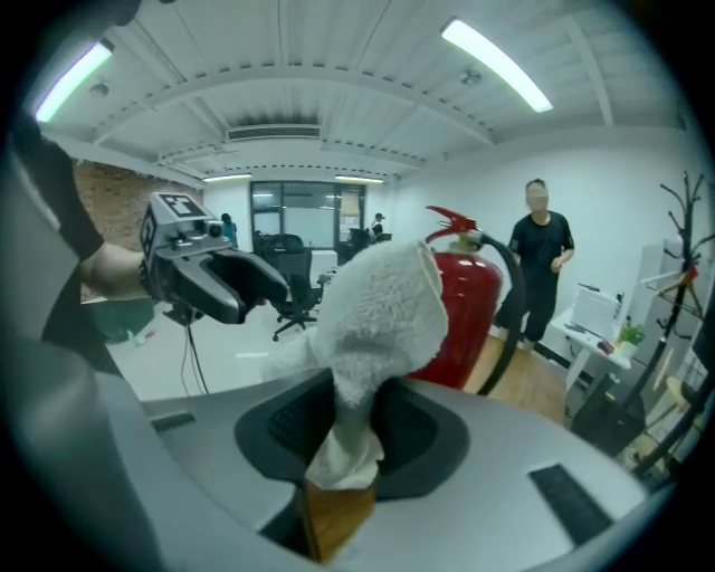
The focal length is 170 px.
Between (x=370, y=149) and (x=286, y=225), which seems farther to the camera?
(x=286, y=225)

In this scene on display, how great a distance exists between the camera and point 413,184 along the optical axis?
3.843 metres

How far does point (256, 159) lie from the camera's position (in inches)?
121.81

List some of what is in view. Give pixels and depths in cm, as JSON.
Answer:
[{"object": "extinguisher", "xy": [467, 324], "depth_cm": 18.7}, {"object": "cloth", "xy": [378, 318], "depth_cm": 7.6}]

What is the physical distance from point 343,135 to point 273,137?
1331 mm

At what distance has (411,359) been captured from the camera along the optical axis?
0.269 feet

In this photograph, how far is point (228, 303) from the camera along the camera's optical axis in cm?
11.4

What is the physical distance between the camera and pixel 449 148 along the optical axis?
251.1 centimetres

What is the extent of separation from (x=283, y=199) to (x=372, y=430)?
5299mm

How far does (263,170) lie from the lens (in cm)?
375.2

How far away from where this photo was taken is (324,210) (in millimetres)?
4643

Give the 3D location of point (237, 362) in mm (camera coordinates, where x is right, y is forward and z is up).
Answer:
(-1172, 1374, -780)

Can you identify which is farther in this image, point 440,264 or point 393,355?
point 440,264

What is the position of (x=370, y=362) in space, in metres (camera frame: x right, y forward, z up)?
(0.007, 0.079, -0.039)

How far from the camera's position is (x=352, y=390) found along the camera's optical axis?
82 mm

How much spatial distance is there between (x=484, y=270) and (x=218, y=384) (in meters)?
1.870

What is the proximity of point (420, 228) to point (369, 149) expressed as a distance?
84.02 inches

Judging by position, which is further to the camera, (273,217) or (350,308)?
(273,217)
